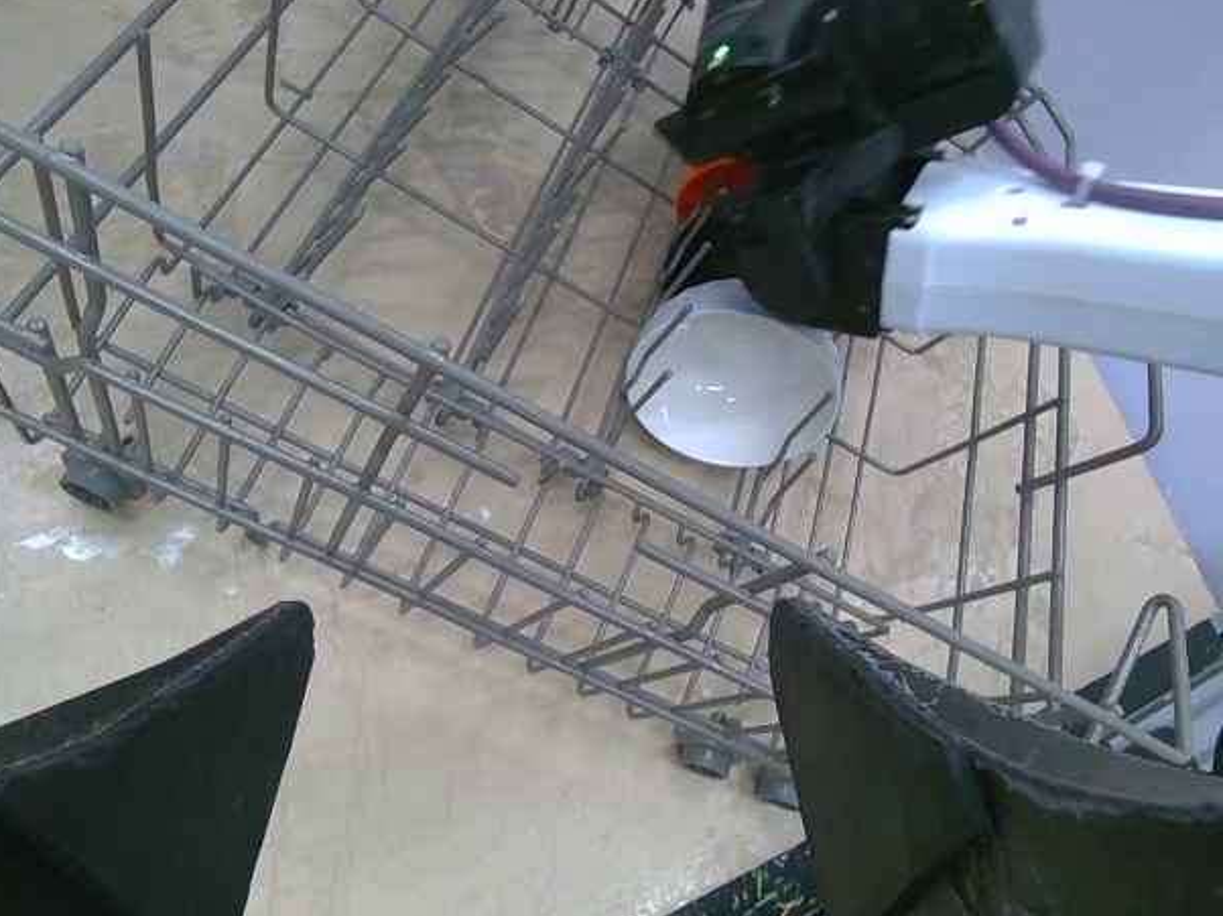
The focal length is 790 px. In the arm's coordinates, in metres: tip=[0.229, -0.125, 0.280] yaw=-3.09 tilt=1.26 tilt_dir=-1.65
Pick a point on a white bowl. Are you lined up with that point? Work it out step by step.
White bowl: at (750, 374)
Spot straight below the gripper: (352, 742)
Offset right in the picture ≈ 0.193 m
Offset up in the picture ≈ 0.202 m
Picture right, in the arm's axes = (cos(yaw), sin(yaw)) = (cos(-3.09), sin(-3.09)) = (-0.999, -0.052)
Picture up, in the arm's axes = (-sin(yaw), cos(yaw)) = (0.052, -0.999)
Move = offset right * picture right + offset up * picture up = 0.193 * (-0.999, -0.052) + 0.202 * (0.052, -0.999) = (-0.182, -0.212) m
New position = tip + move = (0.229, -0.125) + (-0.182, -0.212) = (0.047, -0.337) m
Distance to move = sqrt((-0.182)^2 + (-0.212)^2) = 0.279 m
Lined up (within 0.02 m)? 0.279 >= 0.02, so no
